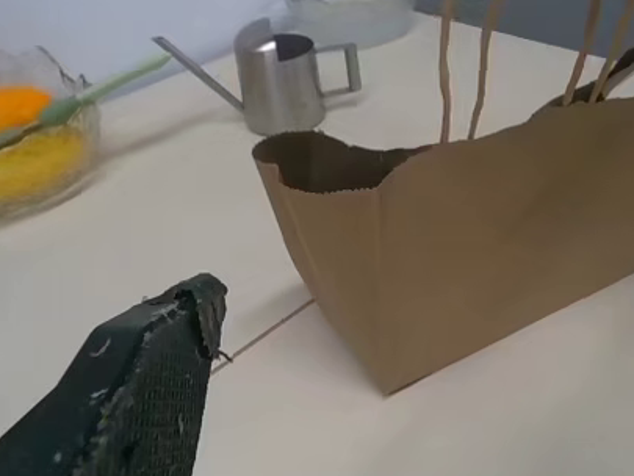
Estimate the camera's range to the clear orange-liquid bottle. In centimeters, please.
Clear orange-liquid bottle not found

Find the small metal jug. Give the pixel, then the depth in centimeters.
(x=287, y=80), 54.1 cm

